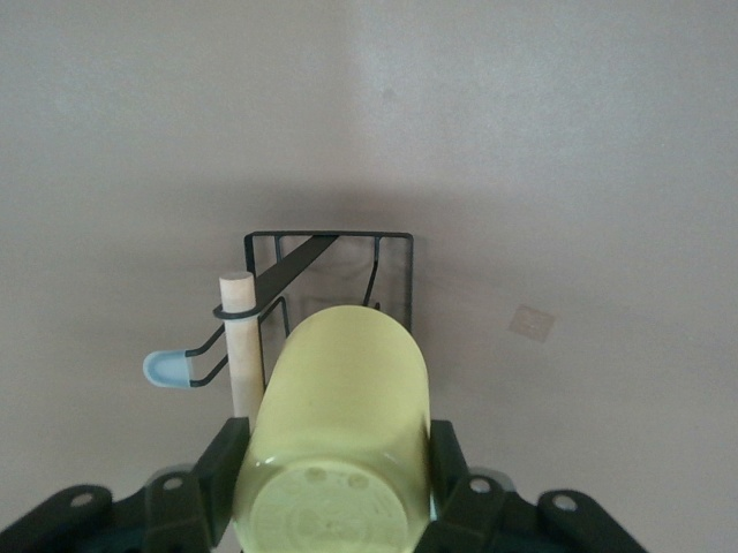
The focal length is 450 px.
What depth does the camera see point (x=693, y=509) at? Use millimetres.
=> 369
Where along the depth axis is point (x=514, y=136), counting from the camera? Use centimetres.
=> 31.1
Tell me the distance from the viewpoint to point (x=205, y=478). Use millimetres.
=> 118
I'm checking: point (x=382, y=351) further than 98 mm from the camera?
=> Yes
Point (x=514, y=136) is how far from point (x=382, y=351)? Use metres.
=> 0.218
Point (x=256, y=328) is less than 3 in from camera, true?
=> No
